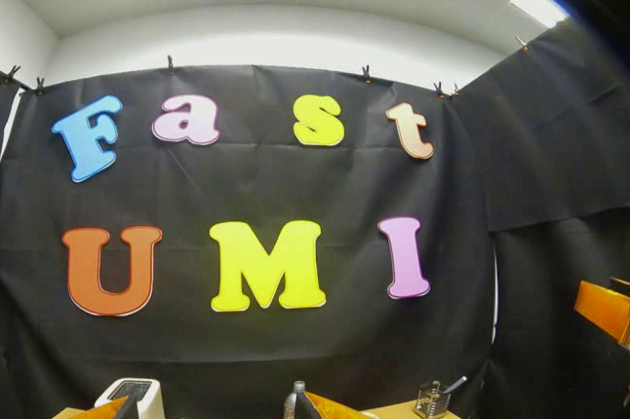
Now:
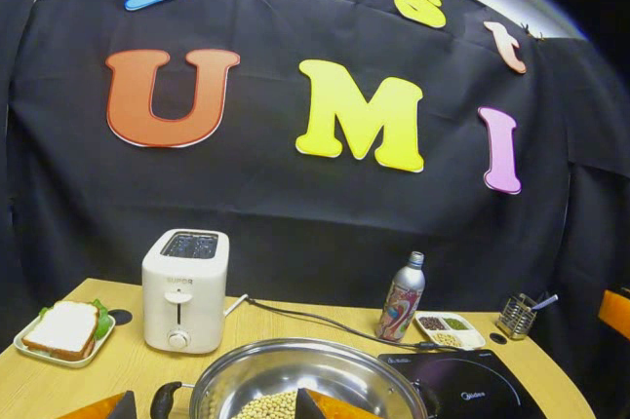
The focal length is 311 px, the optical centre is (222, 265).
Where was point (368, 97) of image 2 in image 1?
[269, 250]
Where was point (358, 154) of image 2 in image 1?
[264, 303]
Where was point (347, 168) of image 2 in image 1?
[257, 315]
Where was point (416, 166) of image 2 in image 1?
[319, 301]
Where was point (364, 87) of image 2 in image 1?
[265, 240]
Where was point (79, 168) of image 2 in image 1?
[53, 328]
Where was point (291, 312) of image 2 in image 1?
out of view
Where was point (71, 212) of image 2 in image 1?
[50, 361]
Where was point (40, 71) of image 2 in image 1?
[15, 243]
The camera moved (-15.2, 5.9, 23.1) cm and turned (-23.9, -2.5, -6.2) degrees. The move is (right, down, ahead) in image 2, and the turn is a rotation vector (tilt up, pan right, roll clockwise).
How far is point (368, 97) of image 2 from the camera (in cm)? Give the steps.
Match in image 1: (269, 250)
Lens distortion: too large to triangulate
Depth ≈ 60.3 cm
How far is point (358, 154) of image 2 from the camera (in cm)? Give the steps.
Match in image 1: (264, 303)
Lens distortion: too large to triangulate
Depth ≈ 65.4 cm
